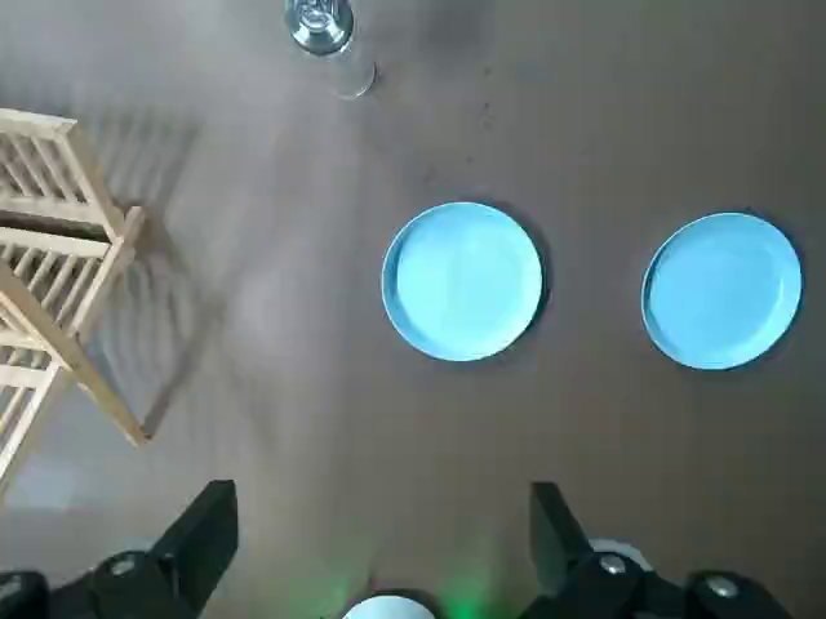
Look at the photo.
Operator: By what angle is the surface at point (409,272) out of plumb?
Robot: Approximately 89 degrees
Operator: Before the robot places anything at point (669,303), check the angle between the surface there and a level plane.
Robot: Approximately 1 degree
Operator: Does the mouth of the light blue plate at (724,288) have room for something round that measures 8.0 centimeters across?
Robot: Yep
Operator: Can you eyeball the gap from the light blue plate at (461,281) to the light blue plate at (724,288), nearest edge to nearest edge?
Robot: Approximately 12.0 centimeters
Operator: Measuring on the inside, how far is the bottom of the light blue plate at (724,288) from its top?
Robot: Approximately 1.2 centimeters
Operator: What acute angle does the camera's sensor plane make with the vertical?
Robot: Approximately 79 degrees
